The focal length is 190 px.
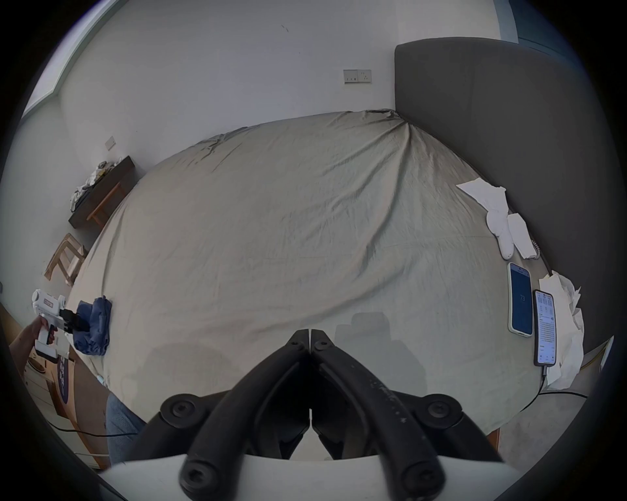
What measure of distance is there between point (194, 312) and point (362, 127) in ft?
3.141

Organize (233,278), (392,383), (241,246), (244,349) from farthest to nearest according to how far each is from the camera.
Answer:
(241,246) → (233,278) → (244,349) → (392,383)

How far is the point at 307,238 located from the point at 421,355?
278 millimetres

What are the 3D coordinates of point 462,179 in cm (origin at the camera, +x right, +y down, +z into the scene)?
(45.3, -21.7, 41.8)

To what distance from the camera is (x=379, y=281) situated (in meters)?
0.276

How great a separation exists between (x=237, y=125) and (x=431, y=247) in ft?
4.476

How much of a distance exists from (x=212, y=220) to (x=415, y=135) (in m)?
0.868

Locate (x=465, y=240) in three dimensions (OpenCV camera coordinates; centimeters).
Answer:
(30.6, -2.1, 29.3)

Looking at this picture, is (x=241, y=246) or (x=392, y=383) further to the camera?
(x=241, y=246)

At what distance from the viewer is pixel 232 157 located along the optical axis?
696 millimetres

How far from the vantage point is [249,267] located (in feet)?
1.073

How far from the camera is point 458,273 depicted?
0.846ft

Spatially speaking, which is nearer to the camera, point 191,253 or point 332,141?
point 191,253

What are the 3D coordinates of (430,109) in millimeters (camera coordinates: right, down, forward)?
(526, -641, 561)

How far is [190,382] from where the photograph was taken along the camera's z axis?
204 mm

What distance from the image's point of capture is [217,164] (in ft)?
2.241

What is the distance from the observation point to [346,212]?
1.250 ft

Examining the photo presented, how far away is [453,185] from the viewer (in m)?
0.402

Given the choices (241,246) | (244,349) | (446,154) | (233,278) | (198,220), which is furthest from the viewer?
(446,154)

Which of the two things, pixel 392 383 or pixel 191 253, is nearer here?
pixel 392 383

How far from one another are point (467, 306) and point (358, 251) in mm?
213

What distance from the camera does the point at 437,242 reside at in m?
0.302

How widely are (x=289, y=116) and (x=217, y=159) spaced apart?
618mm
